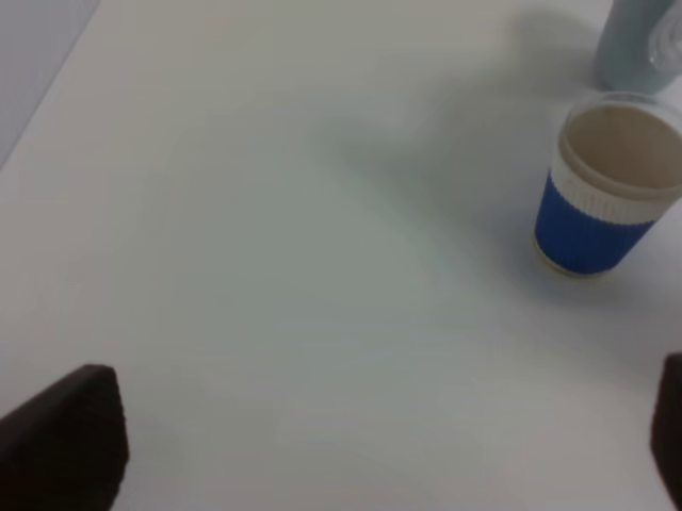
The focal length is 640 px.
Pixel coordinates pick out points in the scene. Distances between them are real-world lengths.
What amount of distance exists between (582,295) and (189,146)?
0.252 metres

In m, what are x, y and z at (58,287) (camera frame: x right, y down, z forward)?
(-0.152, 0.015, 0.342)

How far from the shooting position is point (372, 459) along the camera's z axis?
292 mm

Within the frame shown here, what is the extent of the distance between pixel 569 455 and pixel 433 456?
0.204ft

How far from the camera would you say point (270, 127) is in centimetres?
42.5

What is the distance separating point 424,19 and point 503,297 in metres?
0.258

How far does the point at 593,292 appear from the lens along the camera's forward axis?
0.352 m

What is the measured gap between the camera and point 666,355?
33.0cm

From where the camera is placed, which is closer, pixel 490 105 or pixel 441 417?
pixel 441 417

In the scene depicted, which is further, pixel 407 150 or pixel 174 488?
pixel 407 150

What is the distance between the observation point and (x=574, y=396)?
0.314 m

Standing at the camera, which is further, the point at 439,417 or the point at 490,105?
the point at 490,105

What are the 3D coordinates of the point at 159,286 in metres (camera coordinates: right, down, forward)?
(-0.100, 0.015, 0.344)

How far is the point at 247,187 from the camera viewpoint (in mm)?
391

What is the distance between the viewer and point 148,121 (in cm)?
42.3

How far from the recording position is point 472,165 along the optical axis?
40.8 centimetres

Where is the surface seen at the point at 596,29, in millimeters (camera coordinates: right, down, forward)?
(191, -177, 502)

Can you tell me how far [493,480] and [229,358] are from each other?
0.447 ft

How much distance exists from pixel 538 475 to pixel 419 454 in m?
0.053

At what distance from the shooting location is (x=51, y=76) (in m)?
0.449

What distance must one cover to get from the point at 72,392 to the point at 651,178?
0.280m
